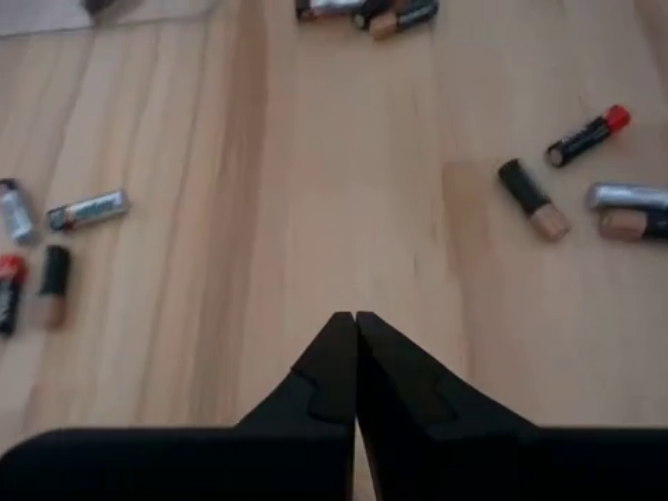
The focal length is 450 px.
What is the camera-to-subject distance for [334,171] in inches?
10.80

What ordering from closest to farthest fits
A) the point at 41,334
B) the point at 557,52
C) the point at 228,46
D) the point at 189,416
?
the point at 189,416 → the point at 41,334 → the point at 557,52 → the point at 228,46

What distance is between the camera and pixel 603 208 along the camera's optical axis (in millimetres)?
246

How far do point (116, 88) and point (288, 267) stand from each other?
0.196 meters

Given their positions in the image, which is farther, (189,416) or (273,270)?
(273,270)

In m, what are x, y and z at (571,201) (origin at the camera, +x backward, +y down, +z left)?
(-0.255, -0.027, -0.130)

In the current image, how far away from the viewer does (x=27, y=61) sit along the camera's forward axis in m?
0.337

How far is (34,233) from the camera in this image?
266mm

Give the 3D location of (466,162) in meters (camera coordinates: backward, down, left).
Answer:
(-0.270, -0.052, -0.078)

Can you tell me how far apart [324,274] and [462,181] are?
9.7 cm

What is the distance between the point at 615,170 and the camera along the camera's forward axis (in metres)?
0.260

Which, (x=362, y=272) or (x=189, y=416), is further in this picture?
(x=362, y=272)

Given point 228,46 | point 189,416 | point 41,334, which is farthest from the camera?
point 228,46

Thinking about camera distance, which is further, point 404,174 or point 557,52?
point 557,52

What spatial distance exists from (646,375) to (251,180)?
229mm

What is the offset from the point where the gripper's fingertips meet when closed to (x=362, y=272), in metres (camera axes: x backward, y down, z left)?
(-0.136, -0.008, -0.011)

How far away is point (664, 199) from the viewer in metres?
0.238

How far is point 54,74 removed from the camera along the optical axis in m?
0.329

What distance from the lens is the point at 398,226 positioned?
256 millimetres

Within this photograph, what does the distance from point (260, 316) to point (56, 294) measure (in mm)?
117

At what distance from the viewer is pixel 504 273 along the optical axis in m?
0.240

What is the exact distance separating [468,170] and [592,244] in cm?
7.6

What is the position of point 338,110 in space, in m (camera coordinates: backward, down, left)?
(-0.293, -0.091, -0.003)

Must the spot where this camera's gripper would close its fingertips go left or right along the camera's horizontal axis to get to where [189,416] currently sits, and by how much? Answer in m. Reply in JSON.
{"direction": "left", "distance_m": 0.076}

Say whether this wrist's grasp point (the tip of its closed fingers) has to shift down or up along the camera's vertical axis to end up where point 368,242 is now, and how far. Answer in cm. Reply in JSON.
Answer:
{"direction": "up", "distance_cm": 2.4}

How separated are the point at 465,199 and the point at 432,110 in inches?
2.63

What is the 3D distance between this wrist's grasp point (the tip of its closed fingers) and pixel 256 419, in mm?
53
